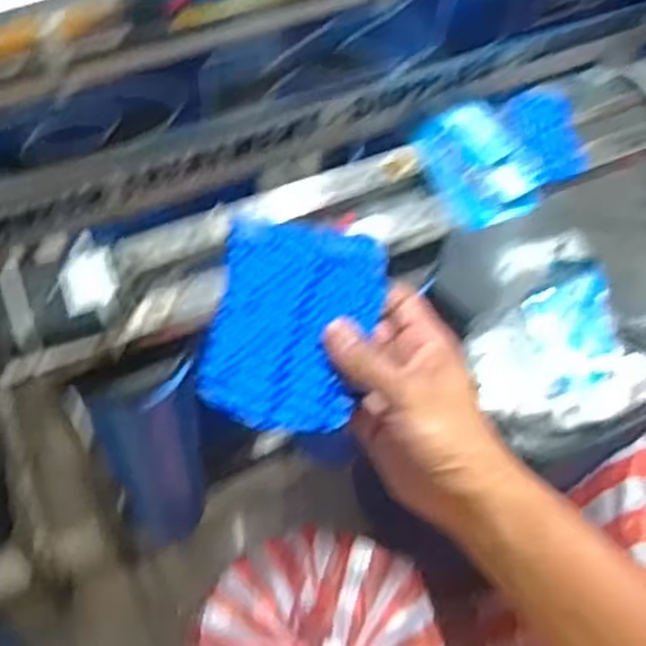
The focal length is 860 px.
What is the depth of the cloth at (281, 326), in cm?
50.0
